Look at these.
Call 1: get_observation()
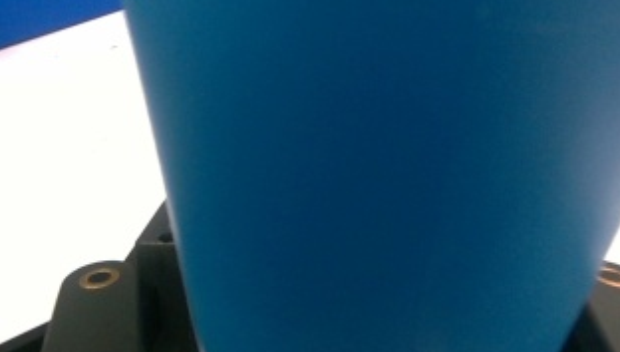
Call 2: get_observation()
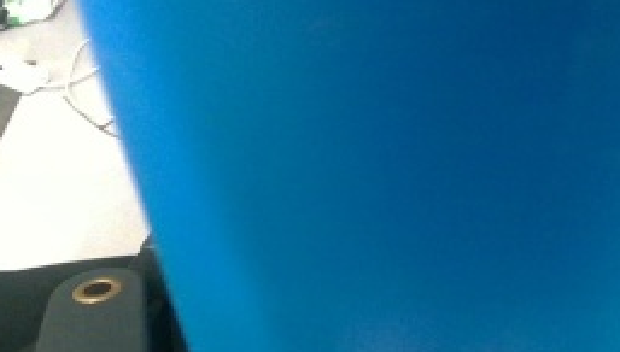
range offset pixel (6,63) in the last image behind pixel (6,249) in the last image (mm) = 771
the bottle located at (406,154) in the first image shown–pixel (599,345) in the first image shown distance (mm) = 47
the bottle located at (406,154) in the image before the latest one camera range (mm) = 44
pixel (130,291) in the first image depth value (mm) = 71
